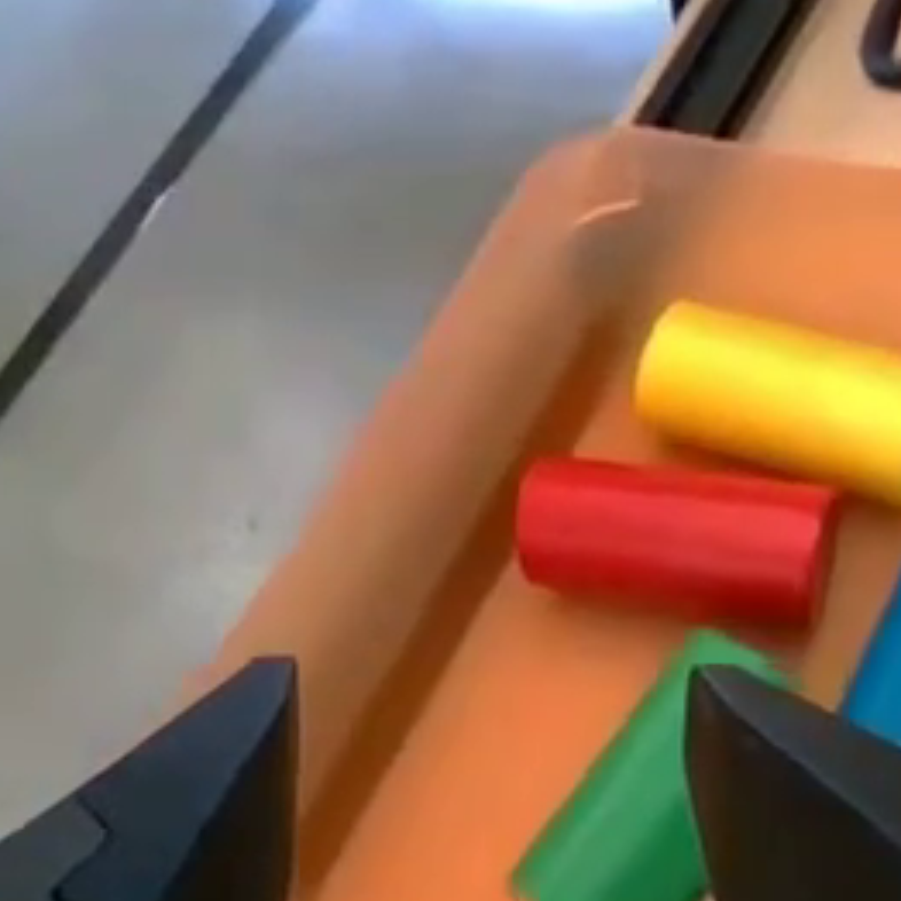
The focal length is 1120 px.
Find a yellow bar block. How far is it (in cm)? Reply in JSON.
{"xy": [809, 404], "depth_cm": 22.4}
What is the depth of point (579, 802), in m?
0.206
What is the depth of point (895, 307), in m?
0.221
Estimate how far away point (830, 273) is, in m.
0.225
